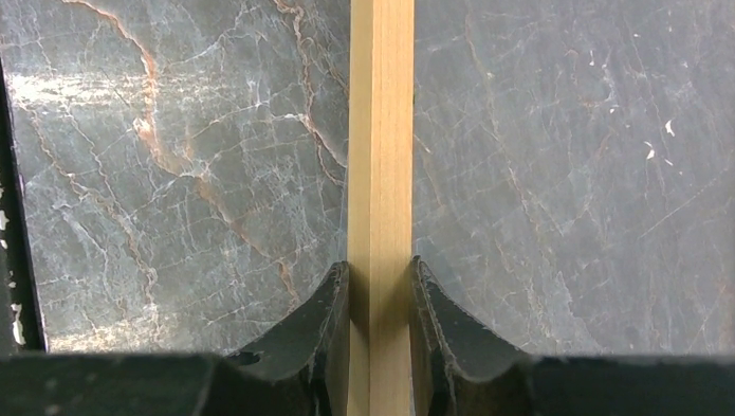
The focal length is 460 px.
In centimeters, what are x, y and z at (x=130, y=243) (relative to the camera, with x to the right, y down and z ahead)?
(-9.4, 1.4, 18.4)

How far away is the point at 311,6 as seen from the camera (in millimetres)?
211

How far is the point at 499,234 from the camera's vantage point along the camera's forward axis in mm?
244

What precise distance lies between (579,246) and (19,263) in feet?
0.880

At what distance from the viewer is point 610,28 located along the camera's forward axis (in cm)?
27.4

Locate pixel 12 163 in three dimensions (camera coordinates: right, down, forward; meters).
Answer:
(-0.129, -0.016, 0.171)

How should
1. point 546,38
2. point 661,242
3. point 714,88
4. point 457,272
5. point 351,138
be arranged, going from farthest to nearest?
point 714,88, point 661,242, point 546,38, point 457,272, point 351,138

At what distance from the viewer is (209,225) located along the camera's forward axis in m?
0.194

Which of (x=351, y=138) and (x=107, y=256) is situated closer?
(x=351, y=138)

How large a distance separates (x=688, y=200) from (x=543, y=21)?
0.522ft

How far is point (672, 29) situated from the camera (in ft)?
0.960

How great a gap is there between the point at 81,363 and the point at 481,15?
0.823ft

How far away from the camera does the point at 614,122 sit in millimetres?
274

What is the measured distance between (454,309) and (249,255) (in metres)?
0.122

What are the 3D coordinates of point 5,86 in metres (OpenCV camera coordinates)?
(-0.131, -0.044, 0.171)

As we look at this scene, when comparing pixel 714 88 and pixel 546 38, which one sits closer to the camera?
pixel 546 38

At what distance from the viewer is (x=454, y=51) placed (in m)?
0.236

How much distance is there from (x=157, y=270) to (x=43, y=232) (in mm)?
41

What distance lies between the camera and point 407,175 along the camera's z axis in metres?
0.143

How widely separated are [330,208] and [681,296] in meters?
0.248

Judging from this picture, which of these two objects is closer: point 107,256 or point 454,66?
point 107,256

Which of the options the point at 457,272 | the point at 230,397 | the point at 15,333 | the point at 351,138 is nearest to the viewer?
the point at 230,397

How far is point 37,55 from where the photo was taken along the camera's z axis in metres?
0.175
